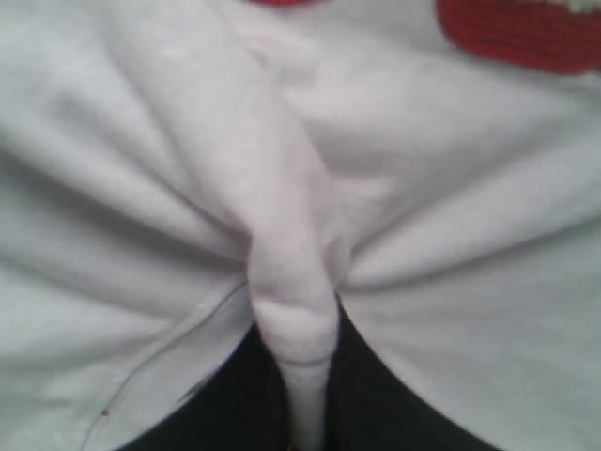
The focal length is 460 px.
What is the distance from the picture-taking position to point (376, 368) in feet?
0.267

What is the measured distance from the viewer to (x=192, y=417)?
66 mm

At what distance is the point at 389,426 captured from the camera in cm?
6.4

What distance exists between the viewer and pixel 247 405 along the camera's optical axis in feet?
0.228

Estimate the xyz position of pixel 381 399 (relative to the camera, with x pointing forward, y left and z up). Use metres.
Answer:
(0.071, -0.013, -0.030)

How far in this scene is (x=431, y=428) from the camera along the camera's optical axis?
0.063 metres

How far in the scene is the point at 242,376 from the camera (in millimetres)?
78

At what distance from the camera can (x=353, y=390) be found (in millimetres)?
74

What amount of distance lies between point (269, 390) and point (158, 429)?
1.8 centimetres

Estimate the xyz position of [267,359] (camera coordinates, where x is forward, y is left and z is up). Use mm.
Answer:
(84, 6, -28)

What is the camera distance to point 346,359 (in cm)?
8.4

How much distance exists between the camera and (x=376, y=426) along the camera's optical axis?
2.51 inches

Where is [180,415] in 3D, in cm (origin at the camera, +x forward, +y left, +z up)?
(6.6, 1.7, -3.0)
